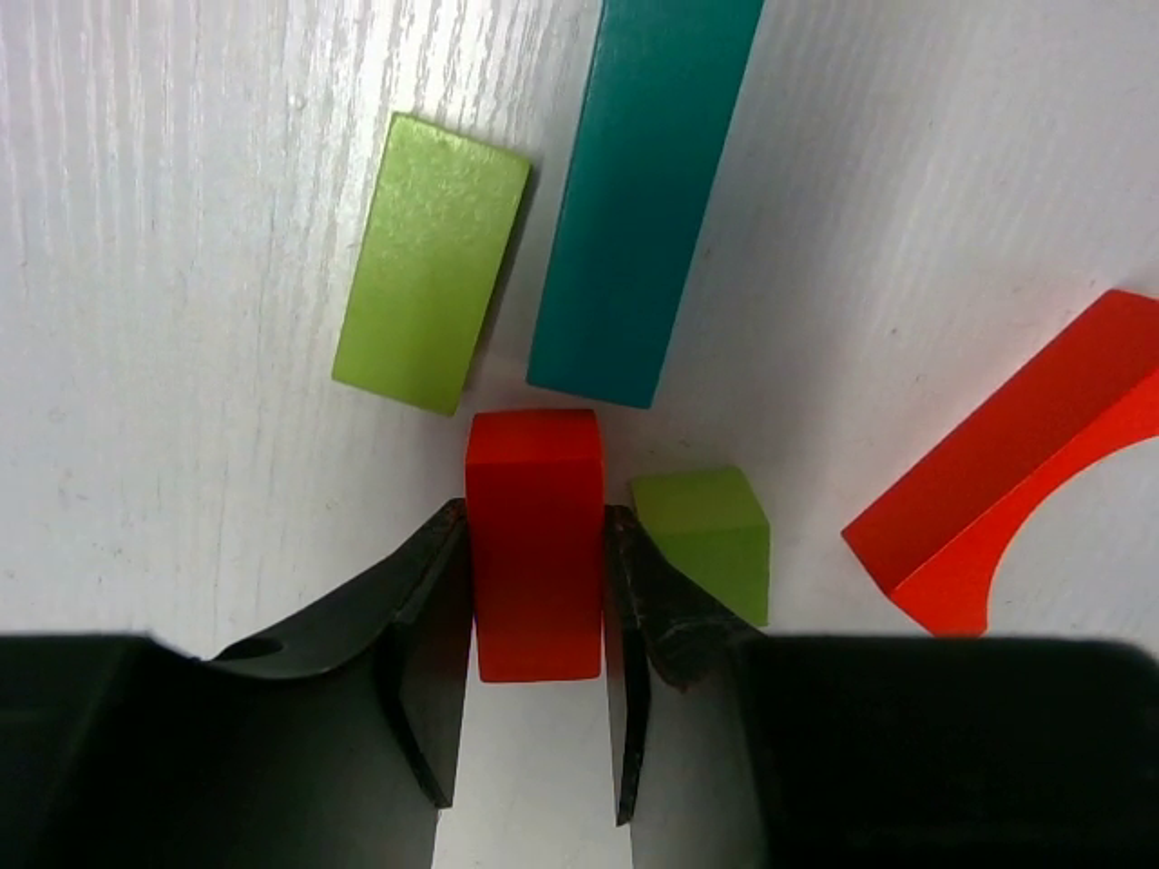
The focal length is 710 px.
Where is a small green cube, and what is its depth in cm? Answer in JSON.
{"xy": [707, 520], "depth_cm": 14.1}
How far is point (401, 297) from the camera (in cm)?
12.8
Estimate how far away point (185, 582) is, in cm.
16.7
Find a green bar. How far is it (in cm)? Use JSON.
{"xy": [444, 207], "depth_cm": 12.3}
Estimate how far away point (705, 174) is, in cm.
12.2
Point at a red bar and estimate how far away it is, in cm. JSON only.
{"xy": [533, 460], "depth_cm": 12.6}
